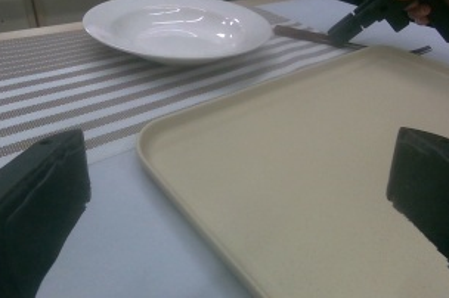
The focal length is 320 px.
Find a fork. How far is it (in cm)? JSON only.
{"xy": [282, 30], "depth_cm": 47.5}
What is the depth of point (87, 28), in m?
0.329
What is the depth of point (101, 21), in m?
0.370
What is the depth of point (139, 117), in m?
0.268
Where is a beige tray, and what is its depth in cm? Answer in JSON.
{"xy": [266, 161], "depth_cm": 23.2}
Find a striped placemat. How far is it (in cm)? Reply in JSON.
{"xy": [48, 84], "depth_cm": 29.8}
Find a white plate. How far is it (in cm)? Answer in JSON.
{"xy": [177, 28], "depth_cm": 42.6}
